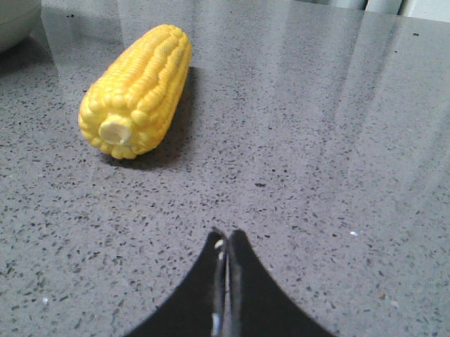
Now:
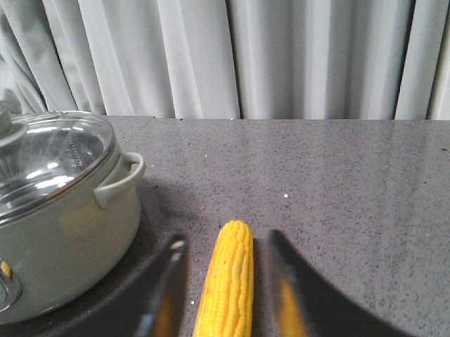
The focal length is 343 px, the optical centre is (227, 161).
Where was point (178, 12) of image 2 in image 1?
out of view
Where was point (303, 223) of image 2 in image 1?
[255, 63]
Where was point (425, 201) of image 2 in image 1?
[395, 63]
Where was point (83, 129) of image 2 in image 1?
out of view
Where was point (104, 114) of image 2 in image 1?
out of view
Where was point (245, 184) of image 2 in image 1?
[189, 28]
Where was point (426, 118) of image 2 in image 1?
[396, 16]
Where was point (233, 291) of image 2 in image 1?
[153, 61]
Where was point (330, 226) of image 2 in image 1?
[287, 68]
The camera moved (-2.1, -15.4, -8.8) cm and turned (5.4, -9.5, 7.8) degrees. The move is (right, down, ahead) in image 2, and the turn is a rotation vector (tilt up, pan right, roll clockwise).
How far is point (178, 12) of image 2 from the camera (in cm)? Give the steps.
Same point in image 1: out of view, so can't triangulate
Depth by eye ≈ 63.0 cm
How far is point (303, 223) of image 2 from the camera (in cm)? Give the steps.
Same point in image 1: (255, 63)
Lens distortion: small
Corrected for the turn = (255, 63) rotated by (-5.4, 9.5, -7.8) degrees = (301, 88)
Parallax in y = 88 - 223 = -135 px
Pixels from centre = 88 - 161 = -73 px
Depth = (focal length · move down - pixels from centre · move ahead) / parallax = (343 · (-15.4) - (-73) · (-8.8)) / (-135) = (-5282.2 - 642.4) / (-135) = -5924.6 / (-135) = 43.9 cm
